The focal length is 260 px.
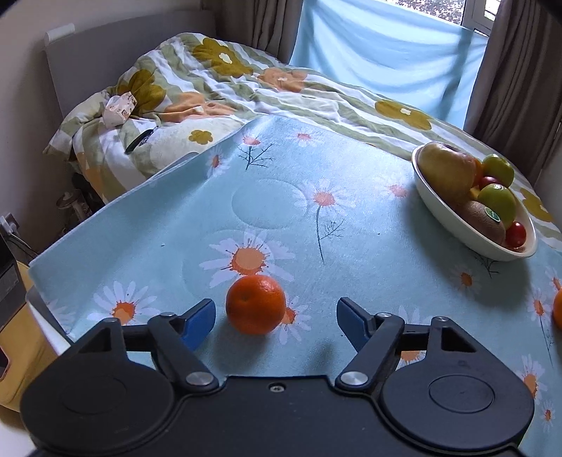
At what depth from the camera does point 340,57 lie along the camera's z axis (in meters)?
1.257

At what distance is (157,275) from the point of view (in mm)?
182

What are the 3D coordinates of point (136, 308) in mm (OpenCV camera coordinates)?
(-98, 45, 161)

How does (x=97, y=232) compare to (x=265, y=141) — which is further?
(x=265, y=141)

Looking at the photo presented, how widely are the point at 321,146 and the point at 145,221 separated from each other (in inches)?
9.26

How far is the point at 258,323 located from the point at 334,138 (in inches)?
11.36

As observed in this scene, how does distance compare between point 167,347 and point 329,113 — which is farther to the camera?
point 329,113

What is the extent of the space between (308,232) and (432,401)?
0.182 m

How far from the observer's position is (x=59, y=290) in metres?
0.126

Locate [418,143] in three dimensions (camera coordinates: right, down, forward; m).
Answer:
(0.497, -0.352, 0.778)

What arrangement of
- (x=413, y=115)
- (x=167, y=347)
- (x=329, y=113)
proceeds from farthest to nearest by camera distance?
(x=413, y=115) → (x=329, y=113) → (x=167, y=347)

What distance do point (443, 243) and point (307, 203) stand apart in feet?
0.478

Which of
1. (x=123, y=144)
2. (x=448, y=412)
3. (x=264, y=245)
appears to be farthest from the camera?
(x=123, y=144)

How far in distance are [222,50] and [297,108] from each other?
0.583 metres

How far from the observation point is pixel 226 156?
0.926 ft

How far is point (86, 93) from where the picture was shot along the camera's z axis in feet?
2.377

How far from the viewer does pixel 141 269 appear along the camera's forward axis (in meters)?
0.182

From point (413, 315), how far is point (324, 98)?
0.992 metres

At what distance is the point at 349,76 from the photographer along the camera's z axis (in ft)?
4.297

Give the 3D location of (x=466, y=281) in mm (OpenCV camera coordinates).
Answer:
(179, 35, 198)

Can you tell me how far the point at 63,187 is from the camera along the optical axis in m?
0.844

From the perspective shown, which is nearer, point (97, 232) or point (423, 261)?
point (97, 232)

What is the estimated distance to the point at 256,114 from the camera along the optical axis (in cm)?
83.4
